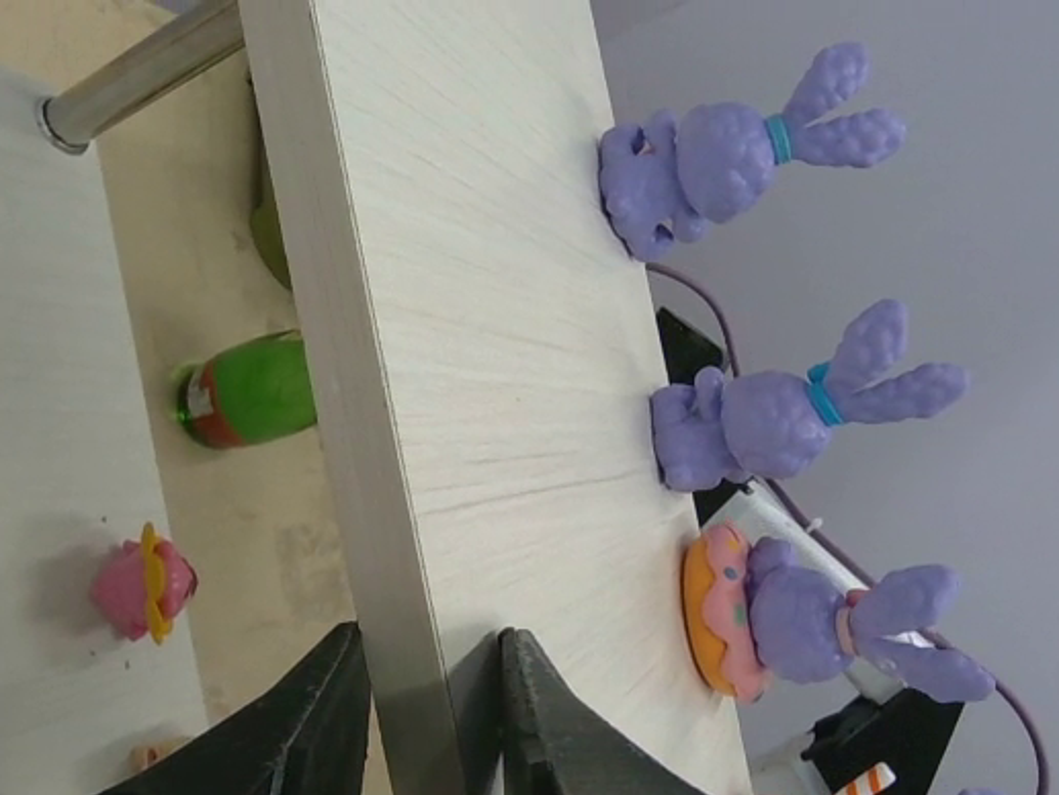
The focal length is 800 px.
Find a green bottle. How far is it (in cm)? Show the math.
Location: (250, 394)
Endpoints: (230, 348), (257, 442)
Span in the image = sqrt((257 - 230)**2 + (442 - 348)**2) = 98 px
True span ~ 6.4 cm
Depth = focal length * true span / span in the image = 800 * 6.4 / 98 = 52.2 cm
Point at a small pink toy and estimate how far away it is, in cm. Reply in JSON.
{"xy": [142, 589], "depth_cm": 36.6}
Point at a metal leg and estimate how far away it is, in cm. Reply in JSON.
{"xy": [205, 35], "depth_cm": 35.6}
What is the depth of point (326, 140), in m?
0.13
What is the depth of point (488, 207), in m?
0.18
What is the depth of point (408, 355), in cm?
13.8
